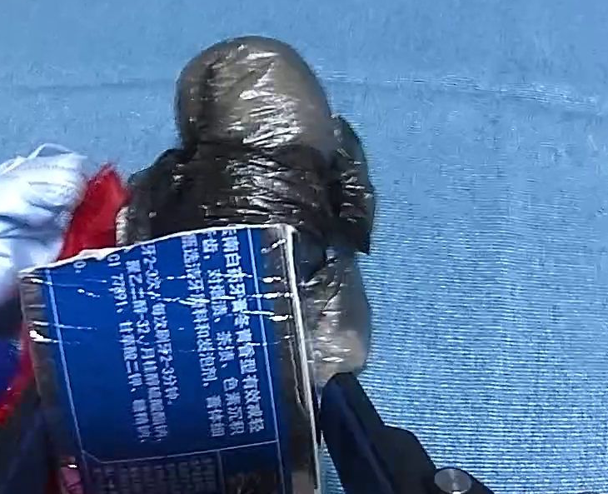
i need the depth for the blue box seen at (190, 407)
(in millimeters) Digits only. 96
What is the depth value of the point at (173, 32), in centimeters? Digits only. 24.1
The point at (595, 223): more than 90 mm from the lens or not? yep
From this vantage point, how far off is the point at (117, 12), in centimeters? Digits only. 25.6
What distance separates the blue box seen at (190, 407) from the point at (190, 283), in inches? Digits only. 1.0
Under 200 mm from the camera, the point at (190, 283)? yep
